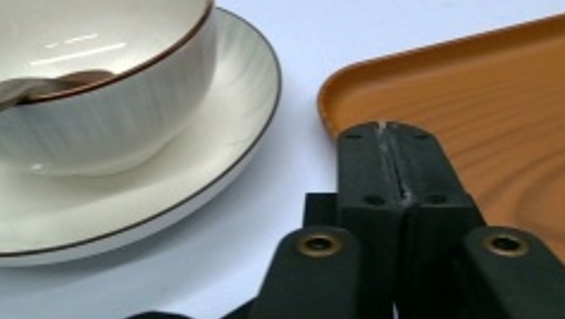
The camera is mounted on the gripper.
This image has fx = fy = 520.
[request] Need depth of point (487, 136) from the camera. (in mm) No need to be exact.
[reply] 239 millimeters
[request] Could you estimate how far the bowl @ (67, 60) is from the camera in mm? No need to be exact.
[reply] 254 millimeters
[request] Along the viewing direction, how far away is point (525, 27) in mm? No need to be exact.
[reply] 288 millimeters
[request] I need to know if point (427, 24) is closer than 400 millimeters to the camera. (yes/no)
[reply] Yes
[request] Between point (380, 282) and the bowl @ (67, 60), what's the distance in mm? No need to be exact.
[reply] 215 millimeters
[request] What's the z-distance of point (508, 236) from the camera in mm? No need to be exact.
[reply] 74 millimeters
[request] For this image, determine the depth of point (532, 310). (in mm) No need to be exact.
[reply] 59 millimeters
[request] How much distance separates the camera from point (380, 282) in mm? No need to be exact.
[reply] 84 millimeters
